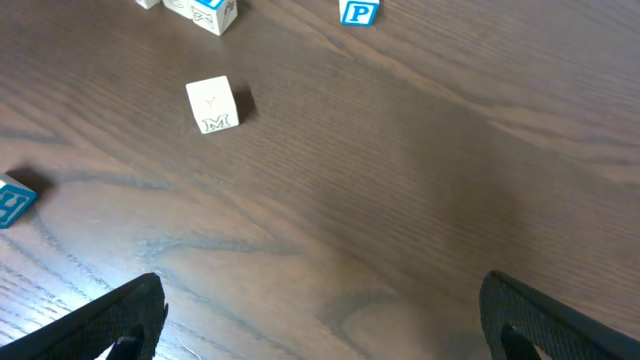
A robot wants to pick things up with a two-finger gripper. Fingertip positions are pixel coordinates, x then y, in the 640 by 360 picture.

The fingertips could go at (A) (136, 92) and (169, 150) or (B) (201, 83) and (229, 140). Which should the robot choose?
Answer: B

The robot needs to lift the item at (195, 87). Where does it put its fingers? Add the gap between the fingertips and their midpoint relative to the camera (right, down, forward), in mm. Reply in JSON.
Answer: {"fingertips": [[182, 118], [248, 104]], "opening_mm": 53, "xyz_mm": [-81, -54, 258]}

